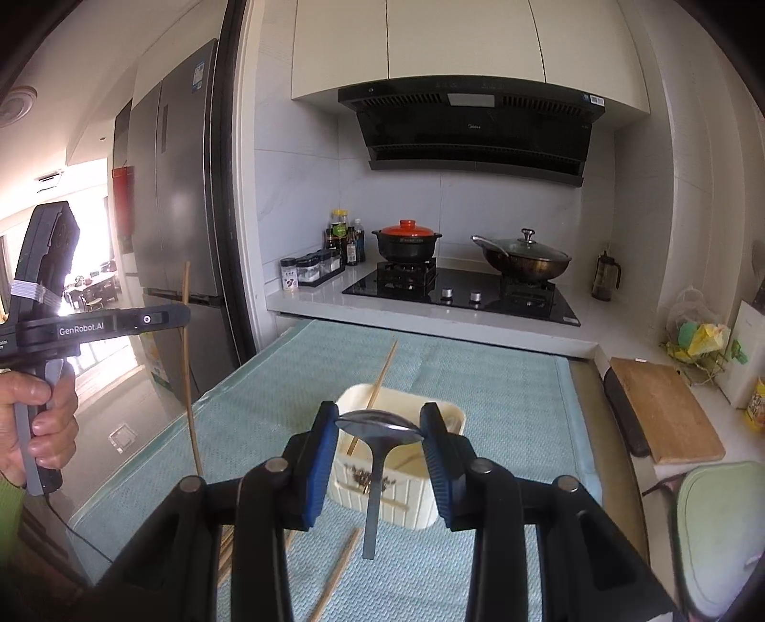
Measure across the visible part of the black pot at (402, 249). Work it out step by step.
True size ≈ 20.1 cm
Edge pixels: (378, 246), (434, 249)
Size in pixels = sqrt((434 - 378)^2 + (249 - 246)^2) = 56 px
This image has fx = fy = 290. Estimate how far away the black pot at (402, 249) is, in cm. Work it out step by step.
Distance from the camera = focal length * true size / size in pixels = 290 * 20.1 / 56 = 104.1 cm
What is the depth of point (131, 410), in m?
1.650
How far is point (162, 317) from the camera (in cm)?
17.6
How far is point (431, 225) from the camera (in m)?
1.230
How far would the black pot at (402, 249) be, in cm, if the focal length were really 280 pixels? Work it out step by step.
Distance from the camera = focal length * true size / size in pixels = 280 * 20.1 / 56 = 100.5 cm
